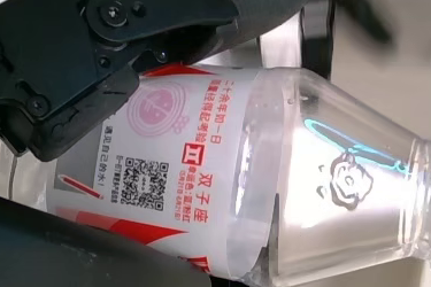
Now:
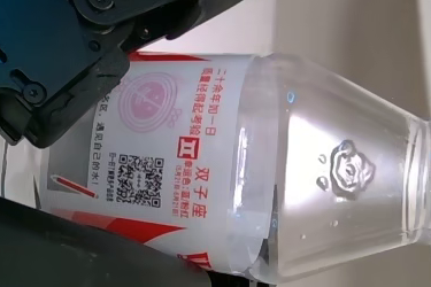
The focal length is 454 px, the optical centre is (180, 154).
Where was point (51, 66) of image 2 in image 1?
moved
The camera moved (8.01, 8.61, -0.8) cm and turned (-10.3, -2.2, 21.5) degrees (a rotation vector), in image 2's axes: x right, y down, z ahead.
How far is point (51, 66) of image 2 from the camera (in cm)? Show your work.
Same point in image 1: it moved, so can't triangulate
Estimated depth: about 7.5 cm
